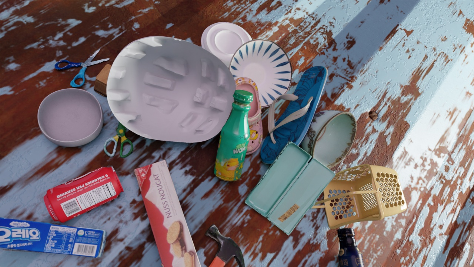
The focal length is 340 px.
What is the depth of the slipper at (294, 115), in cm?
85.8
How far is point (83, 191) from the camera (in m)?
0.678
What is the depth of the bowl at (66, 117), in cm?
76.9
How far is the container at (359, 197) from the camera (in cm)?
80.5
